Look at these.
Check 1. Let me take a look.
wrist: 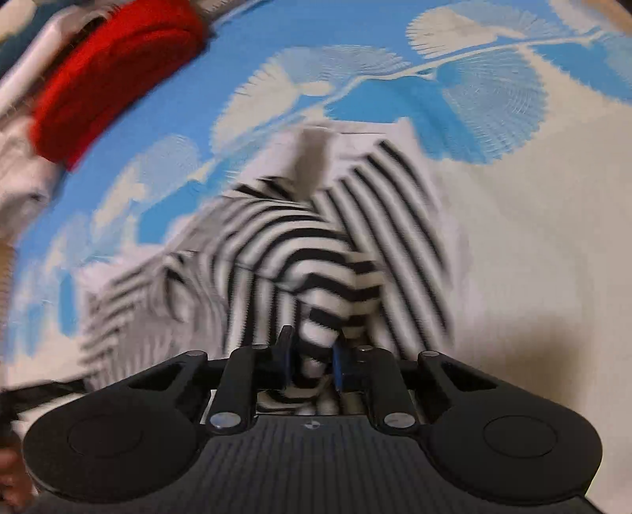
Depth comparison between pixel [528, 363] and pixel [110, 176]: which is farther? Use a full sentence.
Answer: Of the two, pixel [528, 363] and pixel [110, 176], the farther is pixel [110, 176].
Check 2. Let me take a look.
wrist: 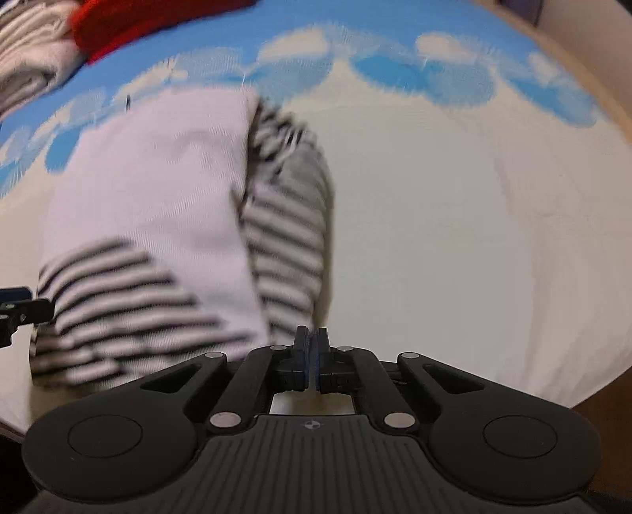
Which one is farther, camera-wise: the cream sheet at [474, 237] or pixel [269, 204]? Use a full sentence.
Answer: Ranking the cream sheet at [474, 237] and pixel [269, 204] by depth, the farther comes out as the cream sheet at [474, 237].
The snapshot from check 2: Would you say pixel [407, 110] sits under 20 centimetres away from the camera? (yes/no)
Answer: no
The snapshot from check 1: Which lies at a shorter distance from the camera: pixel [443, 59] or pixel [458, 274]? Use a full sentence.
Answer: Weighing pixel [443, 59] against pixel [458, 274] for camera distance, the nearer is pixel [458, 274].
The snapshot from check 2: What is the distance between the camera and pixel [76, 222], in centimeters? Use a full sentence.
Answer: In camera coordinates, pixel [76, 222] has a depth of 18.5 centimetres.
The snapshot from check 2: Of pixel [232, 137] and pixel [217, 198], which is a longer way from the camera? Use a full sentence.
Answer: Depth comparison of pixel [232, 137] and pixel [217, 198]: the farther is pixel [232, 137].
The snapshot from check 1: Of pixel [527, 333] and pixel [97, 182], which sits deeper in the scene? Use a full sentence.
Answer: From the camera's viewpoint, the farther of pixel [527, 333] and pixel [97, 182] is pixel [97, 182].
